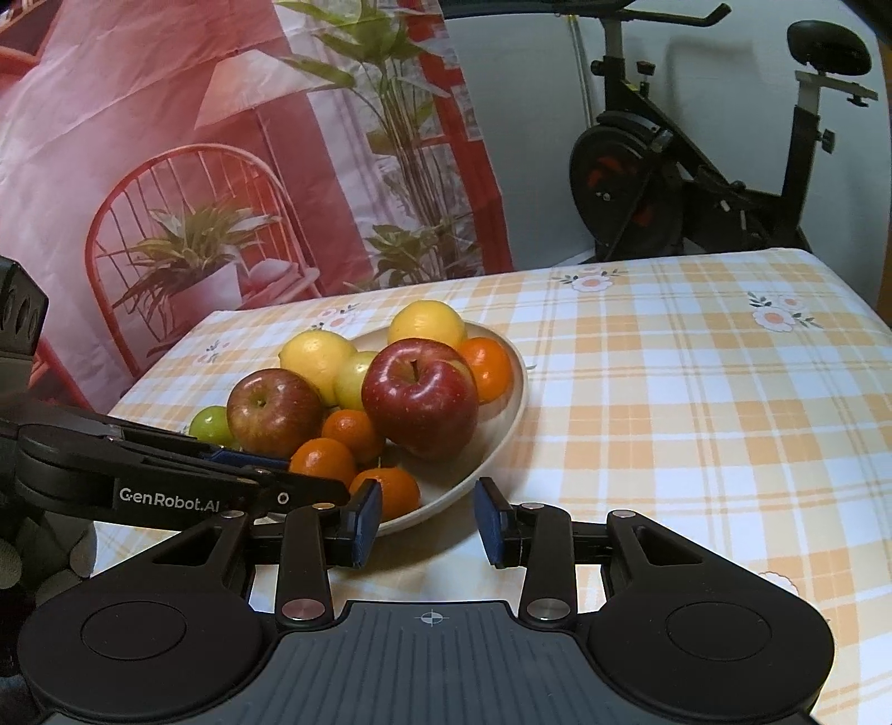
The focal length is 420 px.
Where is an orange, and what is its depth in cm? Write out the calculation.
Position in the image: (488, 361)
Endpoints: (476, 337), (500, 396)
Span in pixels = √((500 - 476)² + (396 - 337)²) = 64 px
True span ≈ 4.0 cm
Distance = focal length · true span / span in pixels = 420 · 4.0 / 64 = 26.2 cm
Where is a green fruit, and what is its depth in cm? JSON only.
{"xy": [209, 426], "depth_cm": 27.9}
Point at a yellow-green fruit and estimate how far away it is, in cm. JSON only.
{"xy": [314, 353], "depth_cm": 28.1}
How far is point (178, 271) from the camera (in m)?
0.623
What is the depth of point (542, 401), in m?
0.251
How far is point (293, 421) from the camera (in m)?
0.238
